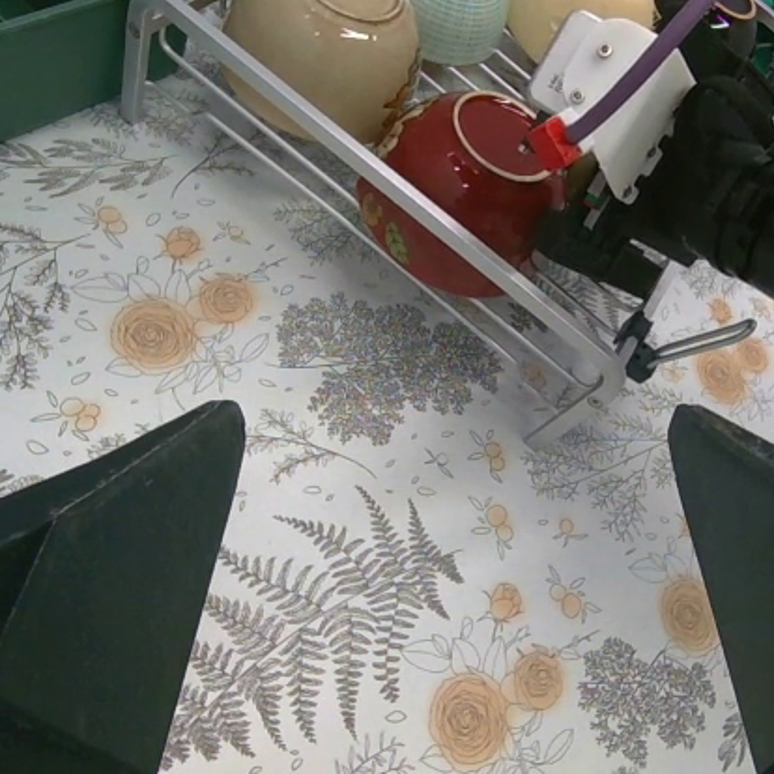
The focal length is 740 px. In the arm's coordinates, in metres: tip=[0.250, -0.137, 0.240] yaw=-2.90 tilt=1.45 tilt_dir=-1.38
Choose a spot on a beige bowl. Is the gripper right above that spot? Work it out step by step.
Beige bowl: pixel (320, 15)
Going straight down, the gripper lands at: (247, 618)
Gap right in the image ≈ -0.028 m (measured parallel to the ground, though from here the point appears right of the landing spot)
Gap up in the image ≈ 0.258 m
Image right, in the arm's axes = (cos(yaw), sin(yaw)) = (cos(-2.90), sin(-2.90)) = (-0.971, -0.239)
Image up, in the arm's axes = (-sin(yaw), cos(yaw)) = (0.239, -0.971)
Move = gap right × image right + gap up × image up = -0.028 × (-0.971, -0.239) + 0.258 × (0.239, -0.971) = (0.089, -0.244) m
Target = tip + move = (0.250, -0.137) + (0.089, -0.244) = (0.339, -0.381) m
Length of the move = √(0.089² + (-0.244)²) = 0.260 m
Lined up (within 0.02 m)? 0.260 ≥ 0.02, so no
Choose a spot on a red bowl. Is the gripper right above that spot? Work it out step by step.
Red bowl: pixel (453, 146)
Going straight down, the gripper lands at: (247, 618)
Gap right in the image ≈ 0.044 m
Gap up in the image ≈ 0.198 m
Image right, in the arm's axes = (cos(yaw), sin(yaw)) = (cos(-2.90), sin(-2.90)) = (-0.971, -0.239)
Image up, in the arm's axes = (-sin(yaw), cos(yaw)) = (0.239, -0.971)
Move = gap right × image right + gap up × image up = 0.044 × (-0.971, -0.239) + 0.198 × (0.239, -0.971) = (0.005, -0.203) m
Target = tip + move = (0.250, -0.137) + (0.005, -0.203) = (0.255, -0.340) m
Length of the move = √(0.005² + (-0.203)²) = 0.203 m
Lined up (within 0.02 m)? 0.203 ≥ 0.02, so no
